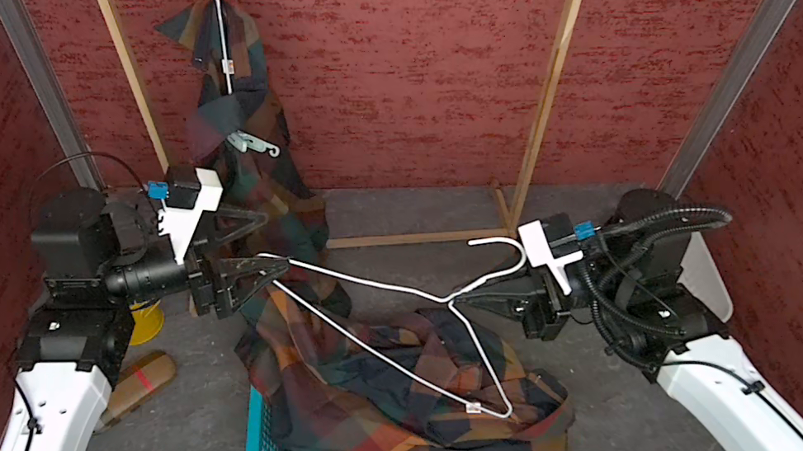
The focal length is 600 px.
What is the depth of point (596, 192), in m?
1.242
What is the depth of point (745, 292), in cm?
102.6
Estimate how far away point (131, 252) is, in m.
0.586
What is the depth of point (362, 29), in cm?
97.7
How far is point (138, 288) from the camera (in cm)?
58.0
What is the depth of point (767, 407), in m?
0.485
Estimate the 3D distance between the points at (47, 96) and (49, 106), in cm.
2.5
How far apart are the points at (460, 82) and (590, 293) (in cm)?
56.6
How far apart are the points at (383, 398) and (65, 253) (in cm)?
46.2
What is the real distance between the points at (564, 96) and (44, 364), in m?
0.941
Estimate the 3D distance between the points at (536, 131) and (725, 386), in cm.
54.4
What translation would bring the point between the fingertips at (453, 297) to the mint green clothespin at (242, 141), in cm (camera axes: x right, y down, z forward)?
-23.4, -17.6, 8.3
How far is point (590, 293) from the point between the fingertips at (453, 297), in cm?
13.6
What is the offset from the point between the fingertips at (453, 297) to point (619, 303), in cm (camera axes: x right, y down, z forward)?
15.5, 0.2, -3.9
